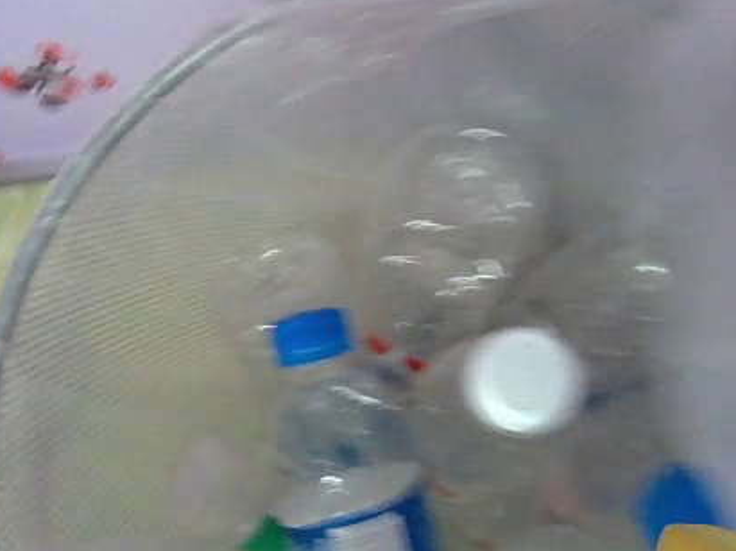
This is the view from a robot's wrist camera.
**What is the direct line distance between the bin located at [86, 365] and the surface at [348, 442]?
Options: 10.5 cm | 17.9 cm**
10.5 cm

**Tell me how far into the scene the bin located at [86, 365] sits, measured from the camera.
Options: 49.3 cm | 25.8 cm | 94.0 cm**
25.8 cm

**what is distance of the surface at [514, 417] to the camera
Options: 44.1 cm | 89.7 cm | 21.6 cm**
21.6 cm

**For the log: distance between the surface at [22, 254] and the surface at [49, 251]?
Options: 2.0 cm | 0.9 cm**
0.9 cm

**Give me the range from the camera to the surface at [49, 251].
Options: 37.8 cm | 24.6 cm**
24.6 cm

**I'd like to know the distance between the surface at [301, 194] and the surface at [514, 417].
Options: 2.9 cm | 28.9 cm | 13.4 cm | 6.2 cm**
13.4 cm

